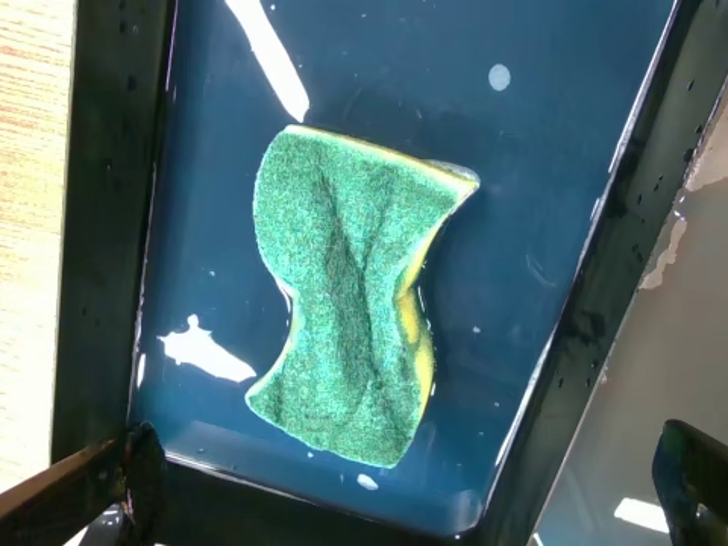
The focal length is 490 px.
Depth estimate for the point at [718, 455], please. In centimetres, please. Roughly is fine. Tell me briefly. The depth of the point at [718, 455] is 7 cm.
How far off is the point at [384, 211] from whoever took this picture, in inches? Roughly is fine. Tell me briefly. The estimated depth of the point at [384, 211] from the camera is 7 in.
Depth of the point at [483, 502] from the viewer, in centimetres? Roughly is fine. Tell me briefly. The point at [483, 502] sits 22 cm from the camera.
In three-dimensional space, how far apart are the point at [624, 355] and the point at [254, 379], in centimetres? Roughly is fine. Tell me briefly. Measured in 3D, the distance from the point at [624, 355] to the point at [254, 379] is 16 cm.
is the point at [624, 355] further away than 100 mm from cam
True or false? True
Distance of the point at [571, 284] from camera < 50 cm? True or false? True
